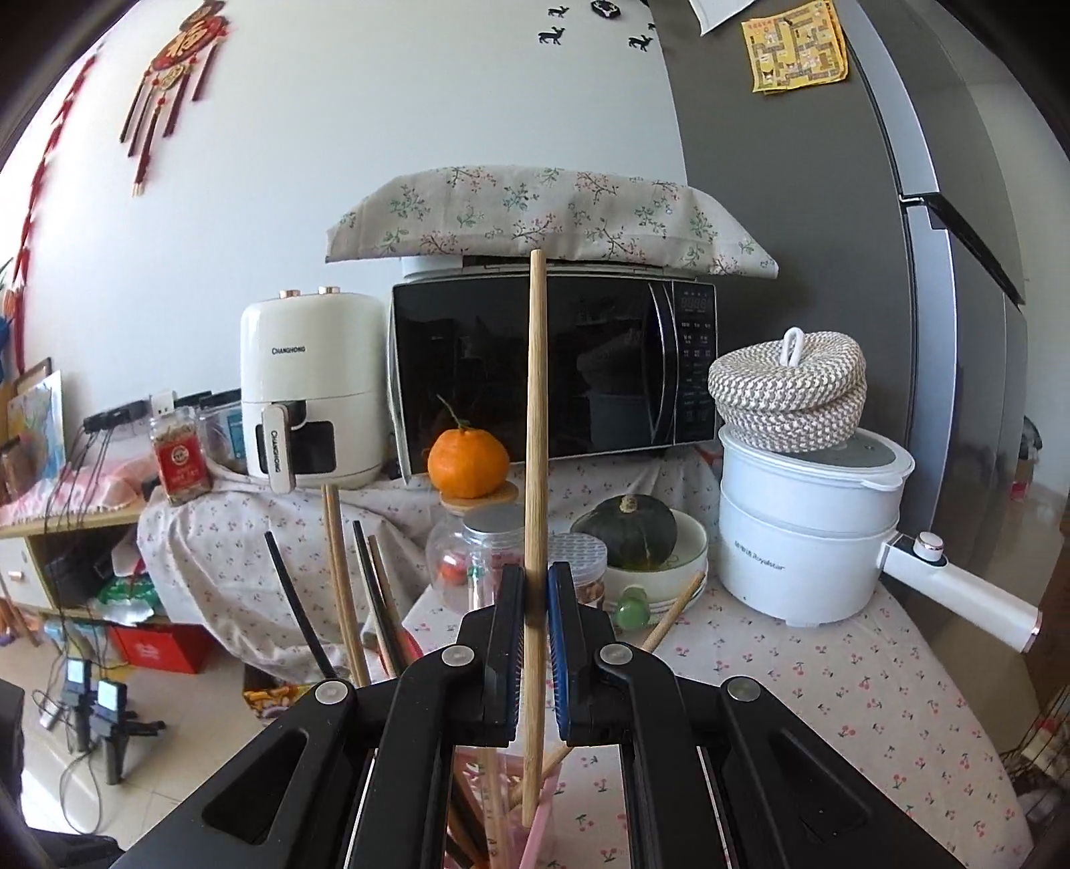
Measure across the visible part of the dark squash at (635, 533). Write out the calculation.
Actual size ≈ 9.1 cm
Edges: (601, 502), (665, 560)
Size in pixels = √((665 − 601)² + (560 − 502)²) = 86 px
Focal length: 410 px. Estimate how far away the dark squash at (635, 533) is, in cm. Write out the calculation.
Depth = focal length × actual size / size in pixels = 410 × 9.1 / 86 = 43.4 cm
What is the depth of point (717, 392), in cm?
35.4
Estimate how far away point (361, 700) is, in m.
0.066
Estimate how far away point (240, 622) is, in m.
0.488
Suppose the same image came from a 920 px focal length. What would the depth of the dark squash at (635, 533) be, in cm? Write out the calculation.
Depth = focal length × actual size / size in pixels = 920 × 9.1 / 86 = 97.3 cm
